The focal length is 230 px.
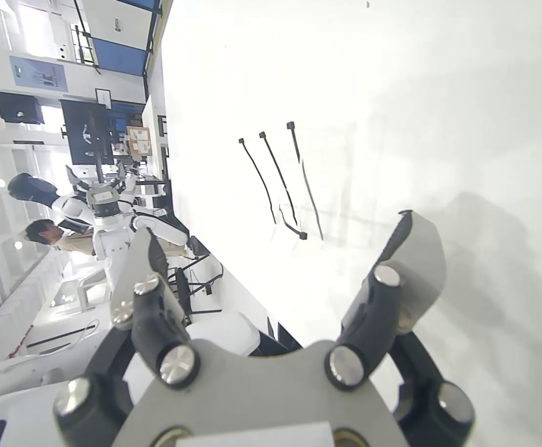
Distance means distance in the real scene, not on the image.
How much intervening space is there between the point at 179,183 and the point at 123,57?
524.0cm

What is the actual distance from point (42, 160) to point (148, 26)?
3.647 m

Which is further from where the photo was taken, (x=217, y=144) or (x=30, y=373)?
(x=30, y=373)

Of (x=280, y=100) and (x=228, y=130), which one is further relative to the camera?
(x=228, y=130)

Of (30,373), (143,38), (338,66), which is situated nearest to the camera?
(338,66)

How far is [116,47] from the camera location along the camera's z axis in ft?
12.338

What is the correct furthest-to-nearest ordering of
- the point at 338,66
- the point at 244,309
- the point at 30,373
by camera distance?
the point at 244,309 → the point at 30,373 → the point at 338,66

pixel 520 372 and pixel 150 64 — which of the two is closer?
pixel 520 372

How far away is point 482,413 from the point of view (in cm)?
11.5

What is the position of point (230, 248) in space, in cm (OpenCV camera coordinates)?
(-6.6, 4.1, 38.1)

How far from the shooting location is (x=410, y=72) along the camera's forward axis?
121mm

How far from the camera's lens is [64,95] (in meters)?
4.316

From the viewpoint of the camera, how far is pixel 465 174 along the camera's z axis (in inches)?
4.24

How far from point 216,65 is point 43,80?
624.8 centimetres

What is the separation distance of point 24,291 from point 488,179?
700.7 centimetres

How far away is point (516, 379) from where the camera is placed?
0.102 metres

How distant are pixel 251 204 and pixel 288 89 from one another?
14.5cm

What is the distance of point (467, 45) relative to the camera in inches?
3.93

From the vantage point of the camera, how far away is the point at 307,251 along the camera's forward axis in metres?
0.213

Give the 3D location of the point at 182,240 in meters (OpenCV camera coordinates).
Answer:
(-0.944, 0.171, 2.384)

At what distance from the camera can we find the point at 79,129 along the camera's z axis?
3898mm

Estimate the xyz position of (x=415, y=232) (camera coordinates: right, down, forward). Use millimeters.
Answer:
(56, 3, 84)

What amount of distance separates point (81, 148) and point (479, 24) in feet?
18.138
